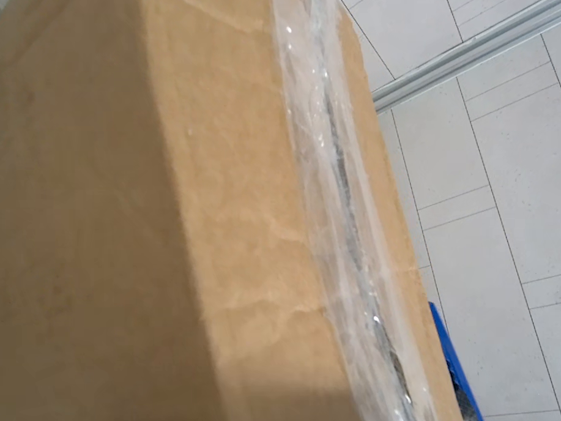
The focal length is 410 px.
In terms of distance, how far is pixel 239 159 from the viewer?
90mm

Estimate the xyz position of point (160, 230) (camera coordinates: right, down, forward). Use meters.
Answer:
(-0.023, 0.004, 0.076)

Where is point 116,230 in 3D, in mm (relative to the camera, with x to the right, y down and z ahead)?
(-34, 4, 83)

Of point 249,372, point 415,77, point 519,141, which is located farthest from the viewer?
point 415,77

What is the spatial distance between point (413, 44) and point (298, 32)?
0.682 m

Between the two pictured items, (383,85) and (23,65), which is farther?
(383,85)

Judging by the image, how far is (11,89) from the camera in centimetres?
11.1

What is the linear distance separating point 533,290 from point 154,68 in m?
0.704

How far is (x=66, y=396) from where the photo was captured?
0.302 feet

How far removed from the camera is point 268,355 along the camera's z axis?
0.080 m

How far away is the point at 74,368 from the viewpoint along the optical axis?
3.57 inches

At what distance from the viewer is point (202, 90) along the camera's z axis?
0.285 ft

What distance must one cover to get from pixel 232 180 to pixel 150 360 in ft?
0.121

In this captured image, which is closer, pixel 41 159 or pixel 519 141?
pixel 41 159

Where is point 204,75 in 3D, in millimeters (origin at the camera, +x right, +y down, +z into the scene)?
(-16, -26, 88)

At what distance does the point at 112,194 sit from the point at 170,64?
2.7cm

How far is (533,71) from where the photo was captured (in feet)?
2.299

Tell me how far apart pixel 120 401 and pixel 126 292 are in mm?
21

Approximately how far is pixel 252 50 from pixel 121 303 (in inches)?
2.52

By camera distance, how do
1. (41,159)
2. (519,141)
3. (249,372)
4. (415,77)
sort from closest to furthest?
(249,372)
(41,159)
(519,141)
(415,77)

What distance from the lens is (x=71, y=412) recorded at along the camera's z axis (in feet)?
0.297

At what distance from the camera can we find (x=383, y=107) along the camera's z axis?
2.737ft

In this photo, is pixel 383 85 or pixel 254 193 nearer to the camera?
pixel 254 193
